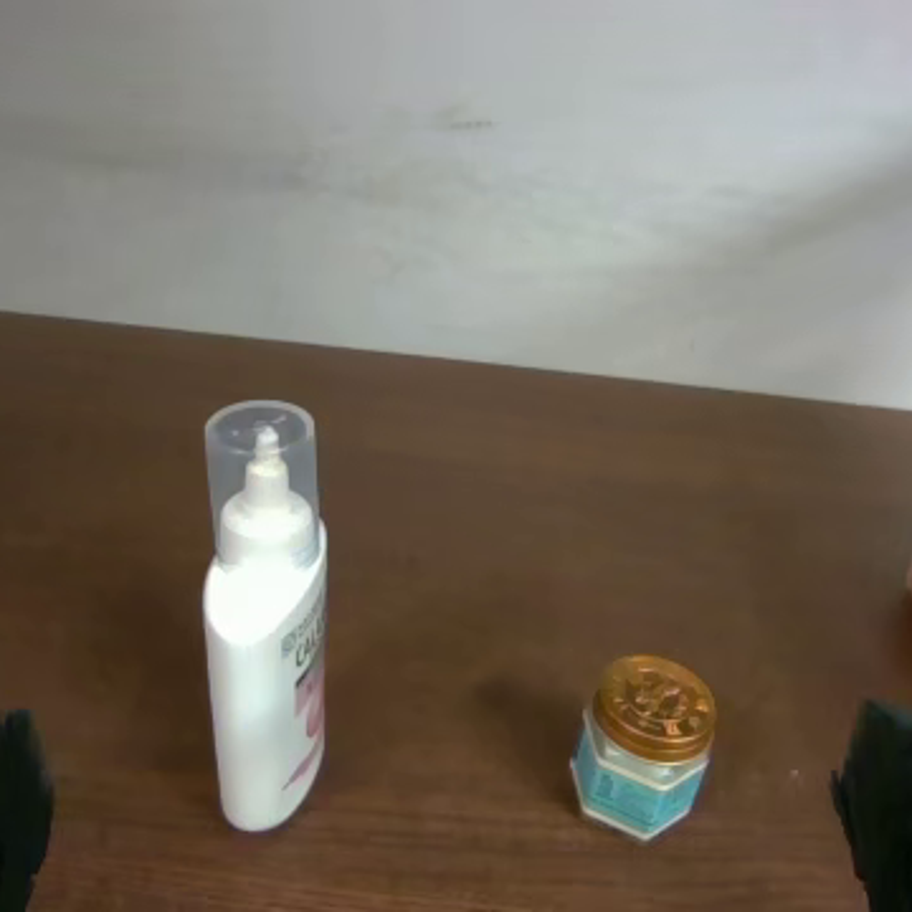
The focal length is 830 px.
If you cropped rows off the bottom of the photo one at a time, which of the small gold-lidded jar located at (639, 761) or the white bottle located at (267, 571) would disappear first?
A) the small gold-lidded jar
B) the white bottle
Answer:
A
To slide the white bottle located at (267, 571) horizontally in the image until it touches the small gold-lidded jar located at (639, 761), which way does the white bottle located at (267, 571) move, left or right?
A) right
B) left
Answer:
A
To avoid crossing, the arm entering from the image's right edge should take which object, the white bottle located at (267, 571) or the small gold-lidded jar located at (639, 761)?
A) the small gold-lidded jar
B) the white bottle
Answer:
A
